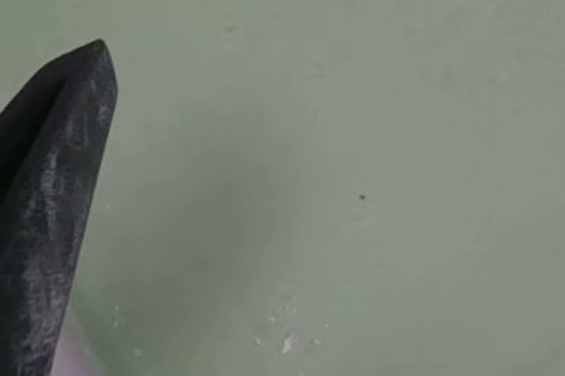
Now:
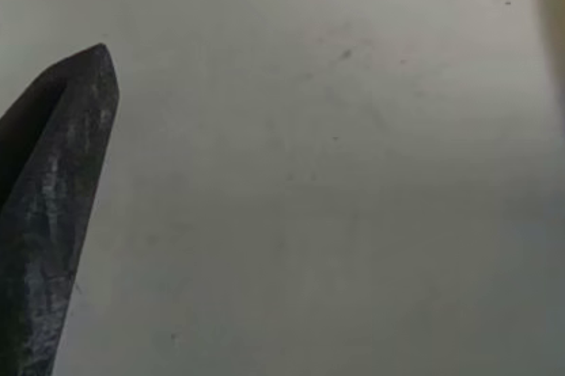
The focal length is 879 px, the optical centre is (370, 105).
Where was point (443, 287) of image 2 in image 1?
out of view
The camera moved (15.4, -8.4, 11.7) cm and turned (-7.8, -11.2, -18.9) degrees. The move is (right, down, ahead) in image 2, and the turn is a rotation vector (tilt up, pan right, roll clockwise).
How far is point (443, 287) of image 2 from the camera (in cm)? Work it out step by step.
Match in image 1: out of view, so can't triangulate
Depth by eye ≈ 13.6 cm
